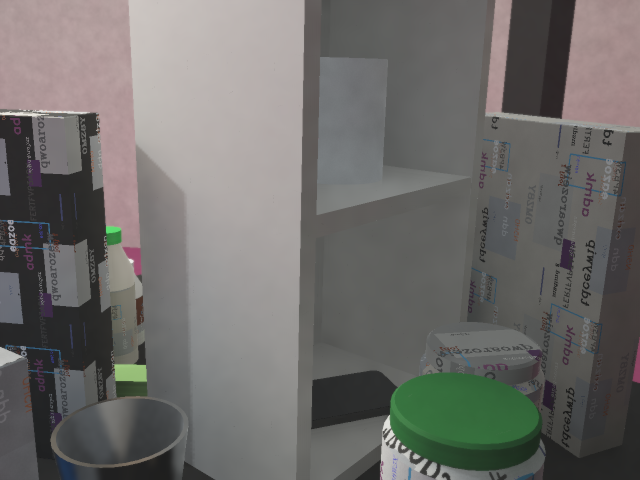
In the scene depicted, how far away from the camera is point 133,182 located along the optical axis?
3.974m

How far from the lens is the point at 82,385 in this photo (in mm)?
514

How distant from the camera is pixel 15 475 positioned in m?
0.329

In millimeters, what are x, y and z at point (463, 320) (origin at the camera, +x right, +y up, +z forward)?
(139, -78, 629)

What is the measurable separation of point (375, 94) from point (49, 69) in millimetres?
3836

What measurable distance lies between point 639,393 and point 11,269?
2.008 ft

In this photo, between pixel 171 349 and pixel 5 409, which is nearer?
pixel 5 409

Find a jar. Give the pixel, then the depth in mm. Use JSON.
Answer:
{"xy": [461, 431], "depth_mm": 323}

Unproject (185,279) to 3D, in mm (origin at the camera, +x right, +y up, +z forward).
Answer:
(-102, -30, 493)

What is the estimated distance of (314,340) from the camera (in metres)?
0.732

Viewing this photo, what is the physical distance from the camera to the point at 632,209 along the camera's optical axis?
50.9 centimetres

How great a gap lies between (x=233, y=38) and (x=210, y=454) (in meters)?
0.317

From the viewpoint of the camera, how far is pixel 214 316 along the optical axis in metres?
0.479

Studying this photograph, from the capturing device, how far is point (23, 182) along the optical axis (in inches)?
18.80

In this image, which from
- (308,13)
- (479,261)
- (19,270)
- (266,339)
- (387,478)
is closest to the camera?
(387,478)

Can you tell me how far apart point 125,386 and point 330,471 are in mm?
218

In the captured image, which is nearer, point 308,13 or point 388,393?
point 308,13

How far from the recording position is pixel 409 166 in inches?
24.65
